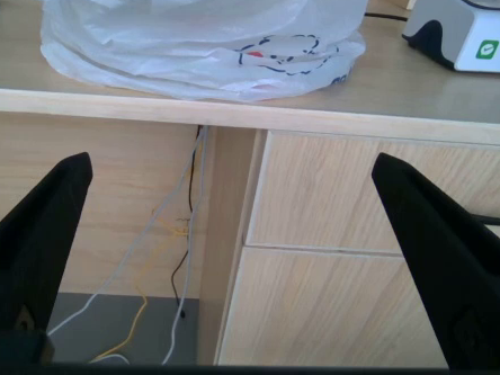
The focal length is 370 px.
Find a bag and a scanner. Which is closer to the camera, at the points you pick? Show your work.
Bag: pixel (198, 26), depth ≈ 23.3 cm
Scanner: pixel (484, 26), depth ≈ 33.2 cm
Compare the depths: 23.3 < 33.2
Closer: bag
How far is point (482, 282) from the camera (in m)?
0.08
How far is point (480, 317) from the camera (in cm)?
7.8
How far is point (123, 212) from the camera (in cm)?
95.1
